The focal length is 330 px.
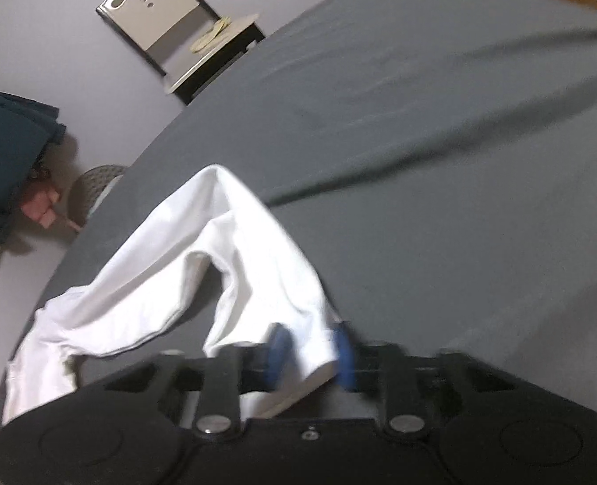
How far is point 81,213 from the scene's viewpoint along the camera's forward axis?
4.715 feet

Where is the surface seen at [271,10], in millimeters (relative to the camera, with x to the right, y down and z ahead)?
(-158, -1220, 1441)

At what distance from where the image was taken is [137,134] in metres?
1.51

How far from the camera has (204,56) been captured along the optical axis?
1.09m

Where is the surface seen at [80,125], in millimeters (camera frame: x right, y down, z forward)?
(-1090, -591, 1328)

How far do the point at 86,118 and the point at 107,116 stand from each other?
0.378ft

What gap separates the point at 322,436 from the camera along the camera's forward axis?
0.06m

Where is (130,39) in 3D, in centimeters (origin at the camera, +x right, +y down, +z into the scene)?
(-78.1, -93.6, 117.6)

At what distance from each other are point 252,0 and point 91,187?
1263 mm

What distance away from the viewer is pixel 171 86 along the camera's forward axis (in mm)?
1116

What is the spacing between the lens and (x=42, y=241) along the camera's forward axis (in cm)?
133.0

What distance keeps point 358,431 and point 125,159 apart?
71.41 inches

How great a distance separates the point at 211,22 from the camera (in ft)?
4.30

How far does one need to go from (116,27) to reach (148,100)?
1.412 feet

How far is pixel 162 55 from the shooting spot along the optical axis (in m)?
1.30

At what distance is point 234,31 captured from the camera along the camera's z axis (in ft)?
3.60
